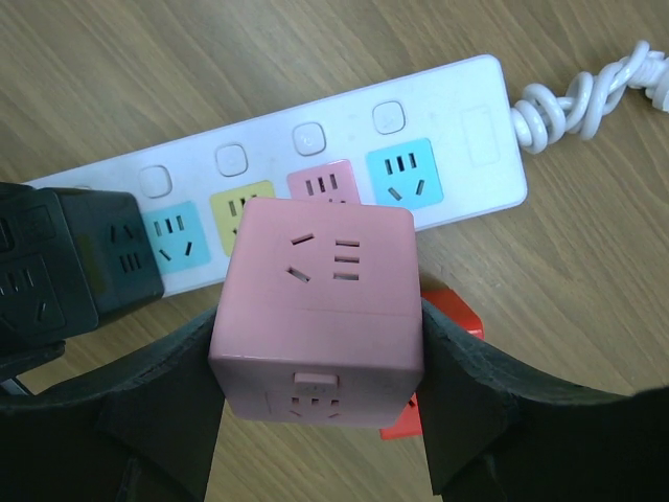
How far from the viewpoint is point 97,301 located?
0.548ft

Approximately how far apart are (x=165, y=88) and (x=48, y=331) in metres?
0.148

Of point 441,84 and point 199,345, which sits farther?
point 441,84

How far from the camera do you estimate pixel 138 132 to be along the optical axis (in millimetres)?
244

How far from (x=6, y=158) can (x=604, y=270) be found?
37.3 cm

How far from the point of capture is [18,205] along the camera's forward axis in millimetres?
161

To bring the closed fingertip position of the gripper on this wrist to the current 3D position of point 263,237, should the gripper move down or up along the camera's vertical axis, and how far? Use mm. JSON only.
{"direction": "up", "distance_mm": 24}

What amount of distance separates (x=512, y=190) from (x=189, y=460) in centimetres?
19.3

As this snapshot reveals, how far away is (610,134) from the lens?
238mm

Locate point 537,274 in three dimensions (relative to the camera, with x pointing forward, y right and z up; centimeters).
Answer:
(25.5, 12.5, -1.3)

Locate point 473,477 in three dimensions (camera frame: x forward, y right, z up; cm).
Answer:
(7.6, 2.5, -4.2)

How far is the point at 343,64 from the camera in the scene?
235 mm

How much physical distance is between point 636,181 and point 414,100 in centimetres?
14.6

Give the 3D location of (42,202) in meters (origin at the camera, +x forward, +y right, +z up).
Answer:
(0.161, -0.116, 0.020)

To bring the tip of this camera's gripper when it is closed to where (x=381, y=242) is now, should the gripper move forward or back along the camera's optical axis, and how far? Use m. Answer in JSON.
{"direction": "back", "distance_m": 0.021}

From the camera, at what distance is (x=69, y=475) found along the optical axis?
6.1cm

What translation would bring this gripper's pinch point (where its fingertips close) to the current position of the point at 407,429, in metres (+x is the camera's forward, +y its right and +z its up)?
(0.061, 0.041, -0.071)

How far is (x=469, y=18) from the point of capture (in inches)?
9.01

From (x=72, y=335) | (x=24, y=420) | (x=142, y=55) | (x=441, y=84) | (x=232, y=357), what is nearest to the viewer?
(x=24, y=420)

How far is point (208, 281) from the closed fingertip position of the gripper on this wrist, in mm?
100

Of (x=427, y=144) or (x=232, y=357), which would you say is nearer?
(x=232, y=357)

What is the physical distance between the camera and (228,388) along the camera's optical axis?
0.411 ft

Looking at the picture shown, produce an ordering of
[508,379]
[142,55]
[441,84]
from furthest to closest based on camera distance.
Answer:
[142,55] → [441,84] → [508,379]

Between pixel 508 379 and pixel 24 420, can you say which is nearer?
pixel 24 420

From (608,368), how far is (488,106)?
187 millimetres

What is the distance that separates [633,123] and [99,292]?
0.293 meters

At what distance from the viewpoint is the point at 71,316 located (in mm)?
166
